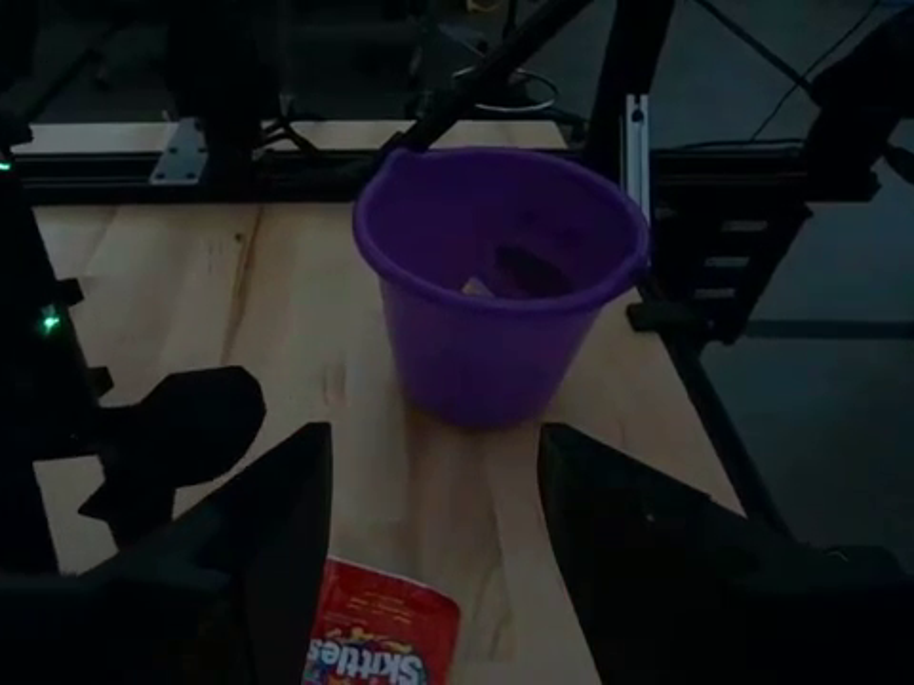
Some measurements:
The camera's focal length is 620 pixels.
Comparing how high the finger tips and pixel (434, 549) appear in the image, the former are higher.
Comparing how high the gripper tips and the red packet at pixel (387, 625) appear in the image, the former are higher.
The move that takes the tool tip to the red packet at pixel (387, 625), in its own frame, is 0.010 m left, 0.178 m down and 0.143 m forward.
